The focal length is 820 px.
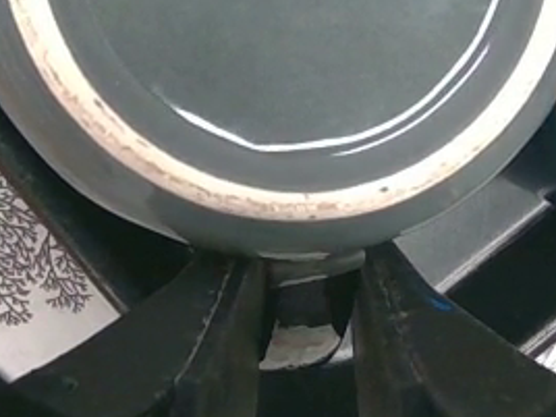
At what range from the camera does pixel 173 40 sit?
96 millimetres

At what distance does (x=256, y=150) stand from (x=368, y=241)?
0.02m

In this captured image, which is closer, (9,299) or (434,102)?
(434,102)

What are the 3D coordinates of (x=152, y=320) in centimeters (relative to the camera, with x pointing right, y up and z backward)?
(-1.4, -1.3, -9.7)

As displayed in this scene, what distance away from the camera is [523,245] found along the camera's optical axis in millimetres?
203

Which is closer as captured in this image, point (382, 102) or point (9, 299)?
point (382, 102)

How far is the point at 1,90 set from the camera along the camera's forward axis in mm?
98

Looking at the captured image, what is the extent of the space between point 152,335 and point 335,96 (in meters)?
0.04

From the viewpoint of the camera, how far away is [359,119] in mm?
100

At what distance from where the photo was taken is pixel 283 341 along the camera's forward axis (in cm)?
13.3

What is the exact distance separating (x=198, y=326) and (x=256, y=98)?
2.8cm

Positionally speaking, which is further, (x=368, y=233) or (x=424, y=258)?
(x=424, y=258)

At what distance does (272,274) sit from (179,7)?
43mm

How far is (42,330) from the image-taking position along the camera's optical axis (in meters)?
0.19

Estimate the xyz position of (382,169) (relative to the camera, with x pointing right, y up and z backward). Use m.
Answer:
(0.013, 0.005, -0.101)

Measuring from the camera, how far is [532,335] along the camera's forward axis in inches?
7.40

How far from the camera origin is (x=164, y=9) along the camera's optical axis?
9.5 cm

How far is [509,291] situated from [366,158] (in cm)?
11.0

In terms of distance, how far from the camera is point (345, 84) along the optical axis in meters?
0.10

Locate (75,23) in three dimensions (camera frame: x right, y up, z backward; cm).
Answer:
(-2.3, 2.1, -9.3)
